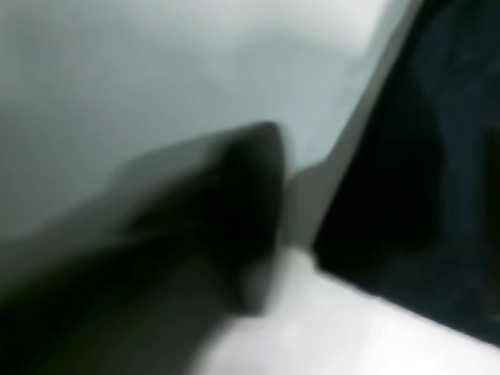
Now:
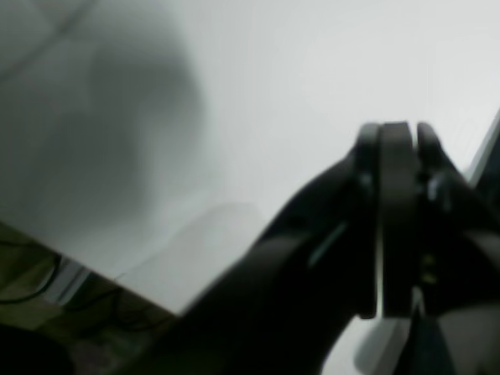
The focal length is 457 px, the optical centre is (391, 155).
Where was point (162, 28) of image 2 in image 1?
out of view
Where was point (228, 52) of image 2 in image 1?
out of view
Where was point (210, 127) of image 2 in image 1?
out of view
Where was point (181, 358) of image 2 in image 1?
on the gripper
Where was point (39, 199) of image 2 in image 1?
out of view
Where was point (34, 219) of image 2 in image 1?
out of view
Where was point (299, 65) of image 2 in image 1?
out of view
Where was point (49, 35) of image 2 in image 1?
out of view
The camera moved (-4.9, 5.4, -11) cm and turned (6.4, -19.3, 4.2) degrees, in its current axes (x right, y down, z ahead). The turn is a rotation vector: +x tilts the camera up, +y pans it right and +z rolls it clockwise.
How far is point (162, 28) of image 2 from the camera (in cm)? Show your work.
In image 1: out of view, so can't triangulate
Estimated depth: about 23.1 cm
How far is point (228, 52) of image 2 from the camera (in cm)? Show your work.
In image 1: out of view, so can't triangulate
Estimated depth: about 23.2 cm
